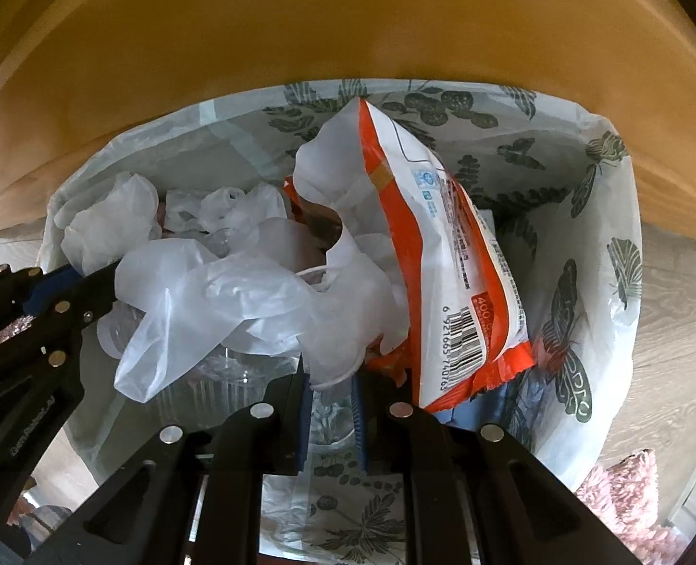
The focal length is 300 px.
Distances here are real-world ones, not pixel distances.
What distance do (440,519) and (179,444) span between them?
0.063m

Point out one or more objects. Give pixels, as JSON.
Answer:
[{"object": "orange-and-white snack packet", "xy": [449, 248]}, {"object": "pink shaggy rug", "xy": [623, 503]}, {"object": "pale wood floor", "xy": [670, 344]}, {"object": "clear plastic cup", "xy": [233, 383]}, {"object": "butterfly-print bag", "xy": [575, 229]}]

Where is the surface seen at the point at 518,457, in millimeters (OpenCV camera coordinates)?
(43, 43, 55)

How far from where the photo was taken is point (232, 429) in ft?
0.216

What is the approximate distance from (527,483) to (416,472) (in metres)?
0.029

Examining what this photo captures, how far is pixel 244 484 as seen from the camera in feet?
0.158

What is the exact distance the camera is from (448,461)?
0.056 metres

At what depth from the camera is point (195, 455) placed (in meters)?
0.061

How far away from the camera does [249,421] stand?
7.0 centimetres

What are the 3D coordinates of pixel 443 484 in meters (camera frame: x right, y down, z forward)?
(0.020, 0.041, 0.048)

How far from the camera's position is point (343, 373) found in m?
0.105

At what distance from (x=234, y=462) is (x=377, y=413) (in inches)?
1.66

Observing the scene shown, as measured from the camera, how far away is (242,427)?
6.7 cm

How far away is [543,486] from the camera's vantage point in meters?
0.045
